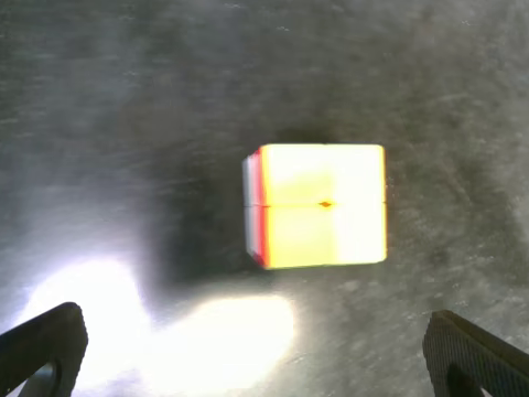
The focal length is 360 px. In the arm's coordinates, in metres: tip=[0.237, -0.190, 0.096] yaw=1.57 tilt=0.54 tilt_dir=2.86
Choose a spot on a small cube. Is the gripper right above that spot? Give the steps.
Small cube: at (322, 206)
Spot straight below the gripper: (229, 263)
Offset right in the picture ≈ 0.034 m
Offset up in the picture ≈ 0.030 m
Picture right, in the arm's axes = (cos(yaw), sin(yaw)) = (cos(1.57), sin(1.57)) = (0.001, 1.000)
Picture up, in the arm's axes = (-sin(yaw), cos(yaw)) = (-1.000, 0.001)
Move = offset right × picture right + offset up × picture up = 0.034 × (0.001, 1.000) + 0.030 × (-1.000, 0.001) = (-0.030, 0.034) m
Target = tip + move = (0.237, -0.190) + (-0.030, 0.034) = (0.207, -0.156) m
Distance to move = √((-0.030)² + 0.034²) = 0.045 m
Lined up (within 0.02 m)? 0.045 ≥ 0.02, so no
